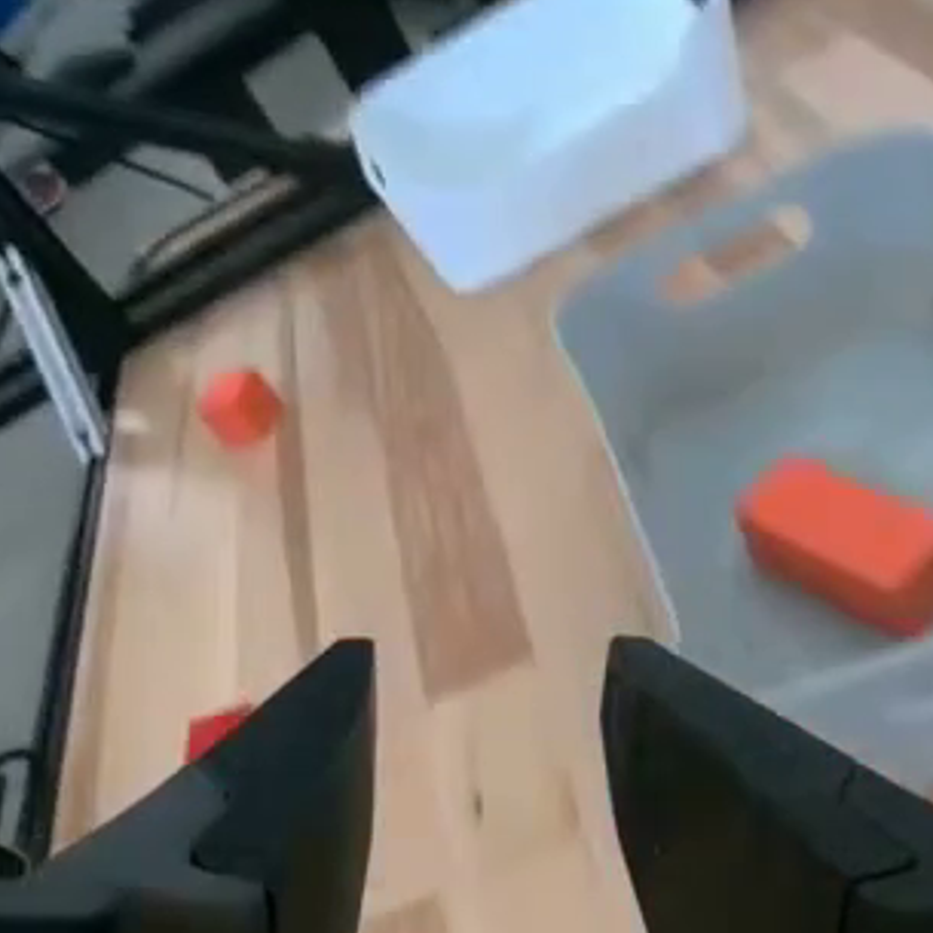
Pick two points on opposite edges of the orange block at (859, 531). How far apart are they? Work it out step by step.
Physical size ≈ 3.6 cm
Endpoints: (826, 598), (879, 491)
Size in pixels = √((879 − 826)² + (598 − 491)²) = 119 px
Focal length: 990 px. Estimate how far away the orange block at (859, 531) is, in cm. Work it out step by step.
Depth = focal length × physical size ÷ size in pixels = 990 × 3.6 ÷ 119 = 29.9 cm
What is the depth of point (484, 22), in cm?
56.9
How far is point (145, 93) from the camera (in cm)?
96.8
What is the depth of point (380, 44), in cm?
100.0
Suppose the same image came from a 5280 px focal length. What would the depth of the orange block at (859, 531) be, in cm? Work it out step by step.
Depth = focal length × physical size ÷ size in pixels = 5280 × 3.6 ÷ 119 = 159.7 cm
